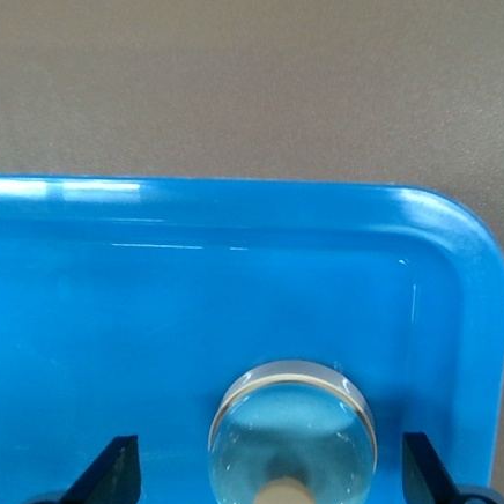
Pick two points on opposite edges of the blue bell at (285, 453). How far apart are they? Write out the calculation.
Physical size ≈ 5.9 cm
Edges: (209, 453), (377, 453)
Size in the image = 377 - 209 = 168 px
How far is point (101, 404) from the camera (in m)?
0.18
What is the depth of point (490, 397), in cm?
14.0
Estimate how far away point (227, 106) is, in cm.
15.9
